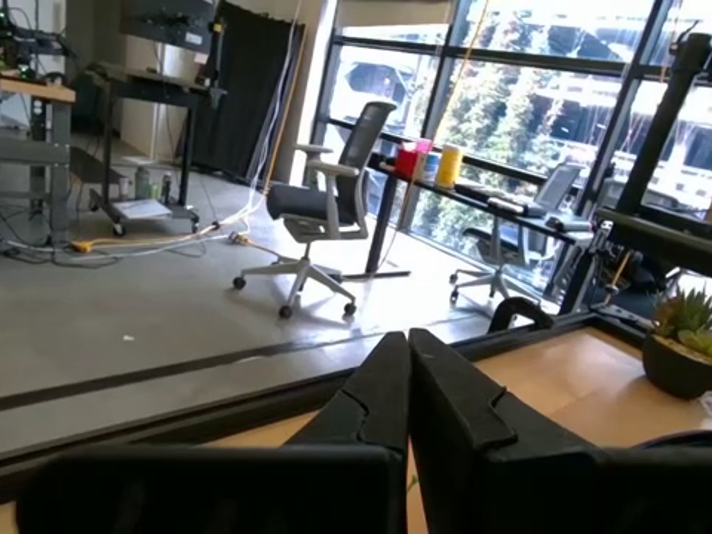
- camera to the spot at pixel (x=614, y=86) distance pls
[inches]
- 118.0 in
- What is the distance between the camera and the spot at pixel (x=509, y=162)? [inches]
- 138.6 in
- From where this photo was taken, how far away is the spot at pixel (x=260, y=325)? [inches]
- 85.4 in
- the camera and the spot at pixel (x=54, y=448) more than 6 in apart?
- yes
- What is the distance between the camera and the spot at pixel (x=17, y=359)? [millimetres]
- 1591 mm
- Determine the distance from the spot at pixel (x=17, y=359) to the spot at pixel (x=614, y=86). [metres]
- 3.418 m
